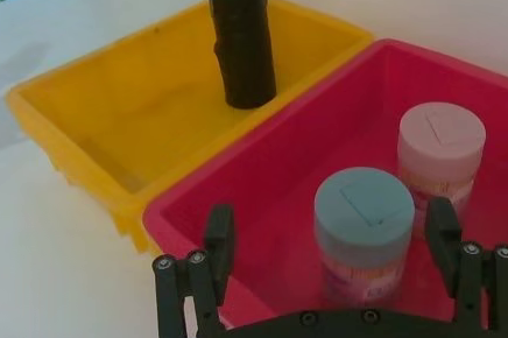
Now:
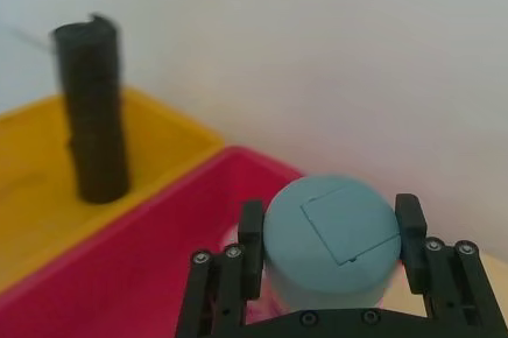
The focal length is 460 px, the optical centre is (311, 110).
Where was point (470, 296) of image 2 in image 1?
on the gripper
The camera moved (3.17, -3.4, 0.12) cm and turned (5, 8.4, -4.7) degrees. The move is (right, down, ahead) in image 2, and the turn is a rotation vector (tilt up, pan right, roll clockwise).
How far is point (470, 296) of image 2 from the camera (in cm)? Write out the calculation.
Same point in image 1: it moves with the camera, so can't triangulate
Depth by eye ≈ 13.6 cm
